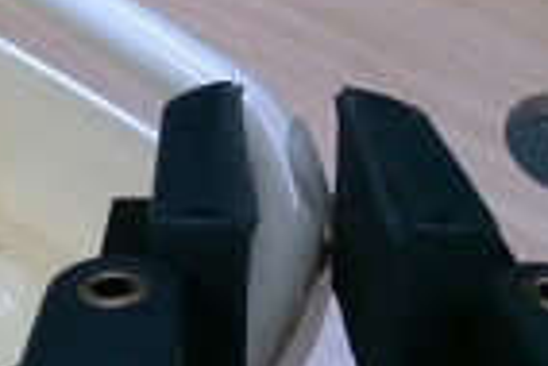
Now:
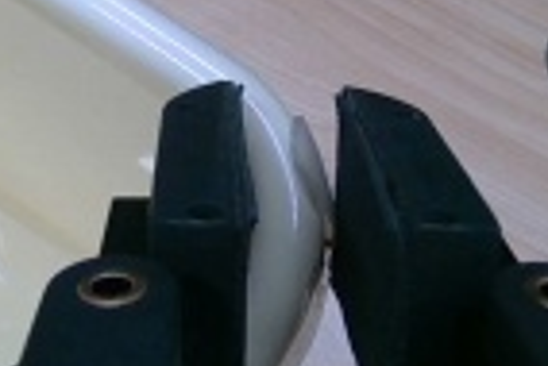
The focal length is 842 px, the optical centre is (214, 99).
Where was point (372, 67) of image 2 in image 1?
hidden
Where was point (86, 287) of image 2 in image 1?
on the gripper
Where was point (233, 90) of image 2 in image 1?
on the gripper
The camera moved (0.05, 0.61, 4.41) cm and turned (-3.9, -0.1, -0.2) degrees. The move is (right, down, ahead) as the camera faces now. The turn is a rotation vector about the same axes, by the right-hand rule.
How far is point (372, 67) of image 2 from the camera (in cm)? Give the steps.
Match in image 1: hidden, so can't triangulate
Depth ≈ 30.1 cm
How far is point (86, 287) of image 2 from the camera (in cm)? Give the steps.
Match in image 1: it moves with the camera, so can't triangulate
Depth ≈ 6.8 cm
